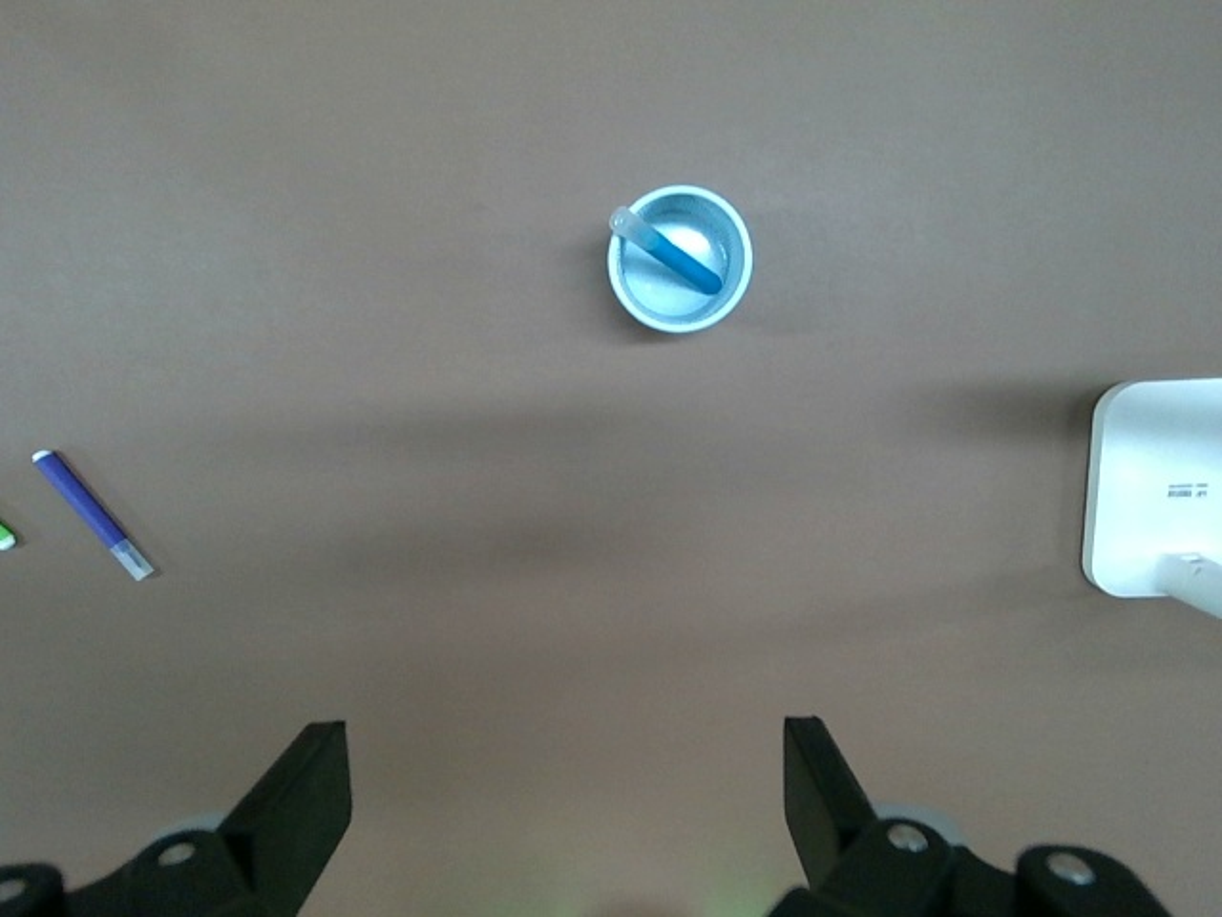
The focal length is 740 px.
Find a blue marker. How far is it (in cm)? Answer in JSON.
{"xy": [58, 472], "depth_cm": 60.5}
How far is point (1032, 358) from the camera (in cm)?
55.4
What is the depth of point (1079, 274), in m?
0.539
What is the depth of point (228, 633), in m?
0.640
